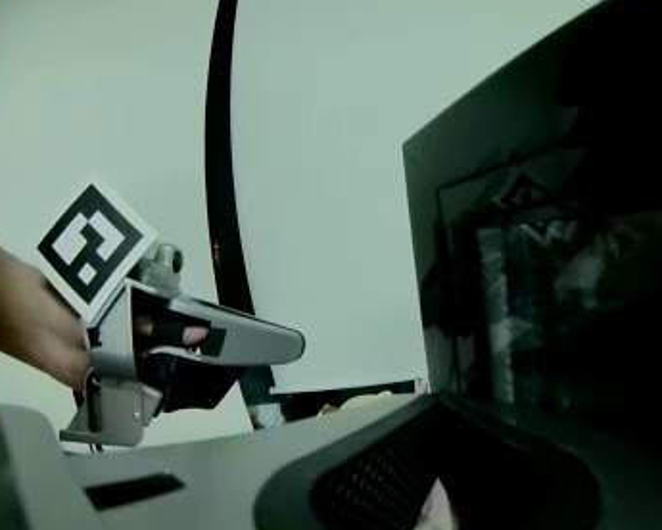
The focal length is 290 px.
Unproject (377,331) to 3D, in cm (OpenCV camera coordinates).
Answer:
(11.2, 17.0, 73.5)

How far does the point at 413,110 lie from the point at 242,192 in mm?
481

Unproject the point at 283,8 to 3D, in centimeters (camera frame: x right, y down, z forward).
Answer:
(-19.3, -70.7, 69.3)

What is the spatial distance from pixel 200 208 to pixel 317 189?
28.2 cm

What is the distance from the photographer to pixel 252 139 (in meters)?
0.739

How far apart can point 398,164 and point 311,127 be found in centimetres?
23.7

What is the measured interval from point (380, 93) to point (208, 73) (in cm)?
45.1

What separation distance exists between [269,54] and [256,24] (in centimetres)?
12.0

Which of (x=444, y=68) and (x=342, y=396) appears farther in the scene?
(x=342, y=396)

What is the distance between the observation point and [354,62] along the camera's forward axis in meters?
0.679

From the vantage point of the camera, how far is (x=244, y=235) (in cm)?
77.4

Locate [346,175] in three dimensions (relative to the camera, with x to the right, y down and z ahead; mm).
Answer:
(31, -219, 709)

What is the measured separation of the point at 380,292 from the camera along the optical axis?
72.2 centimetres

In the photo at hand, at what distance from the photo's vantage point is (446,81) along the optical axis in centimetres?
64.2

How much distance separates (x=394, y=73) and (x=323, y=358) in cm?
76.8

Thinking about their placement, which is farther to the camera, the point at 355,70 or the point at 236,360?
the point at 355,70

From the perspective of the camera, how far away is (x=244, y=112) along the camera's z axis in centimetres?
73.5

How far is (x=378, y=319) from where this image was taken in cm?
73.1

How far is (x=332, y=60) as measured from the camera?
2.254 ft

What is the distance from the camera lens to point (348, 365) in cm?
76.4

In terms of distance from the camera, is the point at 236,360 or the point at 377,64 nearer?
the point at 236,360
